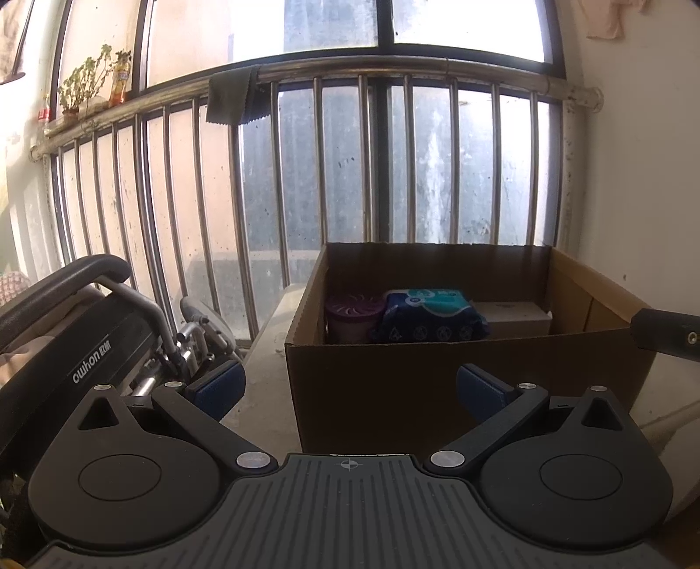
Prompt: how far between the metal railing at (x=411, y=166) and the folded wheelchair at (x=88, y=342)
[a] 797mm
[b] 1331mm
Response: [a] 797mm

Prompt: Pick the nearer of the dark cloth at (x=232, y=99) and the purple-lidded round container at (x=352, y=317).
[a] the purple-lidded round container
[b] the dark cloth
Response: [a] the purple-lidded round container

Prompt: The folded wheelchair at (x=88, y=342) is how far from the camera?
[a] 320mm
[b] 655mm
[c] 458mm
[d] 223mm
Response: [a] 320mm

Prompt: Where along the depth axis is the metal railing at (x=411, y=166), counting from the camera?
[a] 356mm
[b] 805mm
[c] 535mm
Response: [b] 805mm

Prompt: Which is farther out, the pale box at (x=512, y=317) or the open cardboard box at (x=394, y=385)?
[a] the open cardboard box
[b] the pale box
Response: [b] the pale box

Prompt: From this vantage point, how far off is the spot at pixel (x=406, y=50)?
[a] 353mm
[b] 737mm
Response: [b] 737mm

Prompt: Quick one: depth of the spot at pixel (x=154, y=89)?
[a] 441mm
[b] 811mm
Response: [b] 811mm

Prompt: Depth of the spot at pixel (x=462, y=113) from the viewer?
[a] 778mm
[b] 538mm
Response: [a] 778mm

